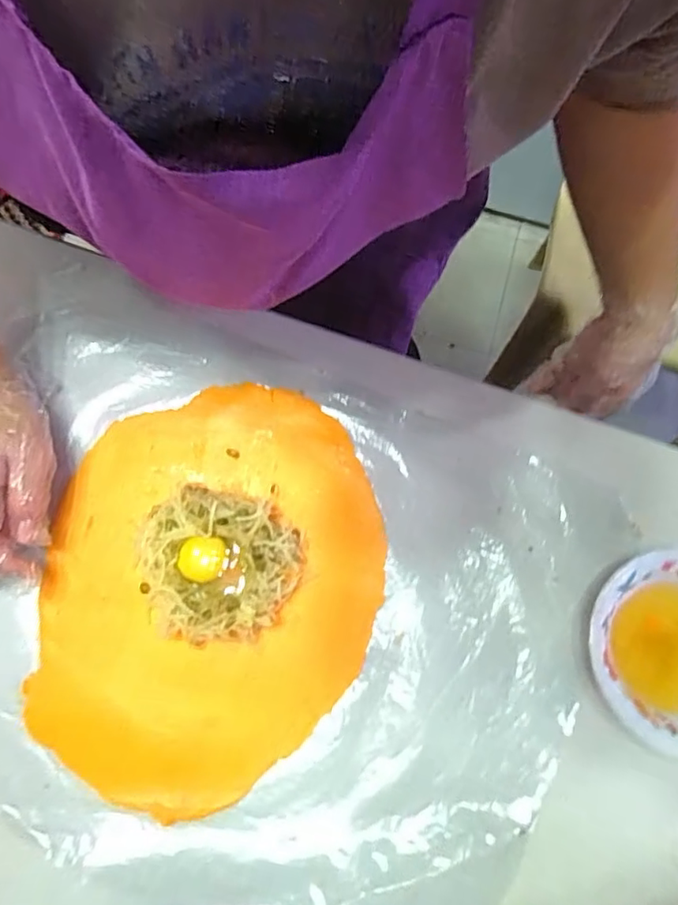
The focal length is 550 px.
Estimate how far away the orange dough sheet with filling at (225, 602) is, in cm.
37.3
